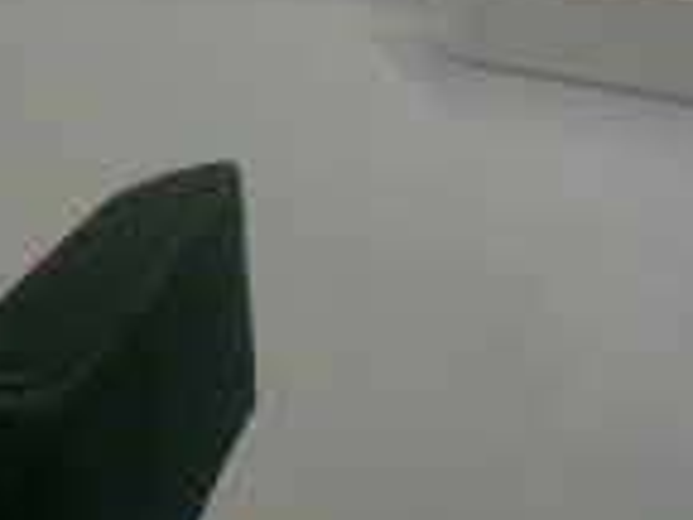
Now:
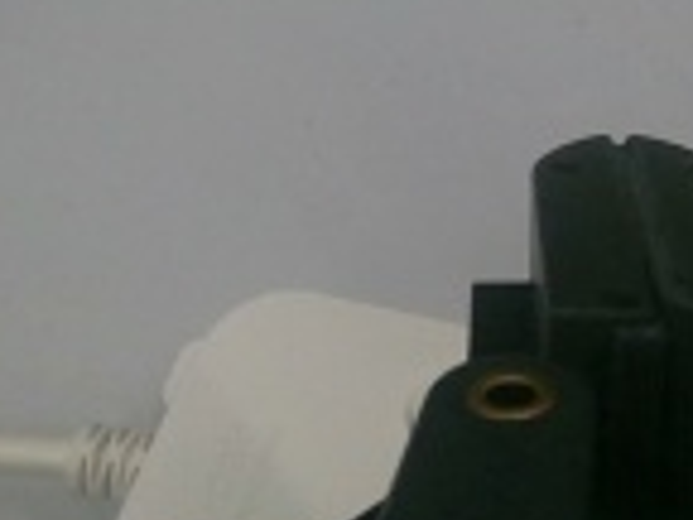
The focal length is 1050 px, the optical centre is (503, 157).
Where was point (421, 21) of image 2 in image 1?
out of view
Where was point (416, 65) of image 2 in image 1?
out of view
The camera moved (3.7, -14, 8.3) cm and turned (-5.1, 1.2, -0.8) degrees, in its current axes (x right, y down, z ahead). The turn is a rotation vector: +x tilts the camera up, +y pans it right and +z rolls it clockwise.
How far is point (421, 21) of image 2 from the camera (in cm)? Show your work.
Match in image 1: out of view, so can't triangulate
Estimated depth ≈ 27.3 cm
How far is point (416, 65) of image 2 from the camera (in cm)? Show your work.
Match in image 1: out of view, so can't triangulate
Estimated depth ≈ 26.4 cm
